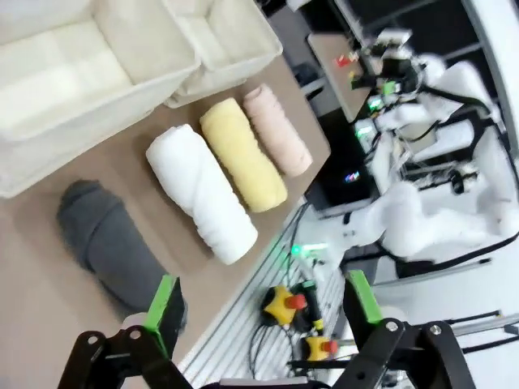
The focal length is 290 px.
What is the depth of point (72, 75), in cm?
33.2
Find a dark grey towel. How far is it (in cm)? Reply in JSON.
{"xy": [103, 238], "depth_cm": 27.1}
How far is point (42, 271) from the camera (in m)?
0.260
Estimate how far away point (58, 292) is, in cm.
26.8
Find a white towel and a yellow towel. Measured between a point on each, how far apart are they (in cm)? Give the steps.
White towel: at (190, 174), depth ≈ 39.2 cm
Yellow towel: at (225, 127), depth ≈ 48.2 cm
Offset across the image ≈ 9.5 cm
Depth offset = 48.2 - 39.2 = 9.0 cm
Straight-line distance = sqrt(offset across the image^2 + depth offset^2) = sqrt(9.5^2 + 9.0^2) = 13.1 cm
